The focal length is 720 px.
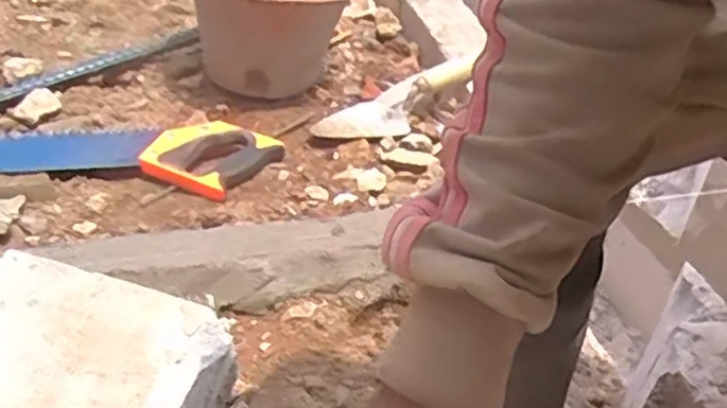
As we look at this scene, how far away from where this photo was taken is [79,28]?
3.846ft

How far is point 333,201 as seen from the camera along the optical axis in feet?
2.867

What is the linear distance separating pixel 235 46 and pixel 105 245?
39.1 centimetres

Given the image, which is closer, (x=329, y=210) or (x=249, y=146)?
(x=329, y=210)

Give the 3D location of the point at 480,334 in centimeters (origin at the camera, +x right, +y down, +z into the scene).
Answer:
(5.2, 6.0, 32.8)

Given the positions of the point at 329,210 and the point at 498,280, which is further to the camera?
the point at 329,210

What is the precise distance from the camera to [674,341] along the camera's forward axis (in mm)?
698

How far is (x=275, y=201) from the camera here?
2.864 feet

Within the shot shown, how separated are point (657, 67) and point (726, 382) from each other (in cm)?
42.3

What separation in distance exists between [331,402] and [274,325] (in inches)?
3.98

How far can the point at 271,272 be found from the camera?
0.734 metres

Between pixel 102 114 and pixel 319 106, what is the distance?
0.305 meters

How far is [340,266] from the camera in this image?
750mm

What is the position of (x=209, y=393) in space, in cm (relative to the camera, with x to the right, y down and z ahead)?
(-12.2, 15.0, 54.6)

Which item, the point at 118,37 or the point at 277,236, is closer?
the point at 277,236

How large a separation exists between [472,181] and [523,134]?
0.031m

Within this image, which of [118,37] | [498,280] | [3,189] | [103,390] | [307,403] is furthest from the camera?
[118,37]

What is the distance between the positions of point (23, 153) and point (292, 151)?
0.340 m

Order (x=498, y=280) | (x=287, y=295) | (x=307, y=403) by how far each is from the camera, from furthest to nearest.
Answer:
1. (x=287, y=295)
2. (x=307, y=403)
3. (x=498, y=280)

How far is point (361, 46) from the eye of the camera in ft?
4.179

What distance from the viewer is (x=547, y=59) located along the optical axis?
33.7cm

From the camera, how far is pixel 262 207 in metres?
0.861

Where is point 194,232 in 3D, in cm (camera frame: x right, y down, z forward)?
(-18.5, 3.2, 77.1)
